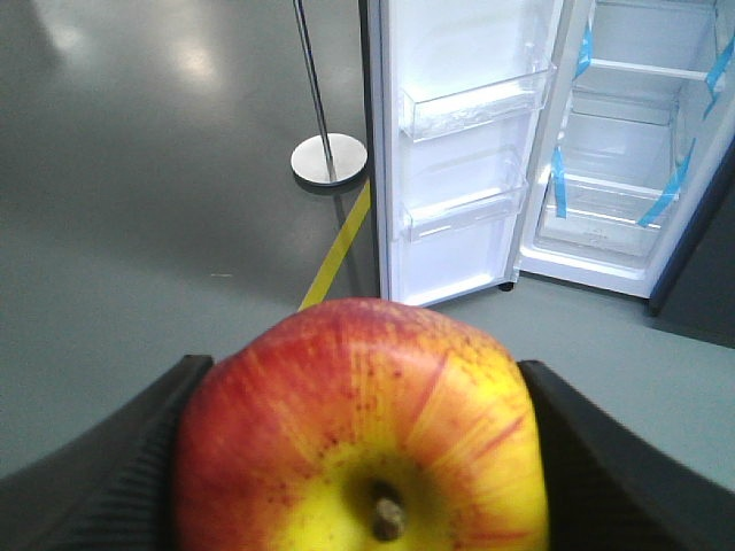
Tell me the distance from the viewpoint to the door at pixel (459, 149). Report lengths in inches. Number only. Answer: 45.5
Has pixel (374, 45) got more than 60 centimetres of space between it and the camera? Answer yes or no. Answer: yes
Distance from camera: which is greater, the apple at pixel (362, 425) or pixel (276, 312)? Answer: pixel (276, 312)
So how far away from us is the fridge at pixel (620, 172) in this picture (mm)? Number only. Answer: 1649
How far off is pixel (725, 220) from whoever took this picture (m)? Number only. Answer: 1.196
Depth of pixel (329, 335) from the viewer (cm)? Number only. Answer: 9.4
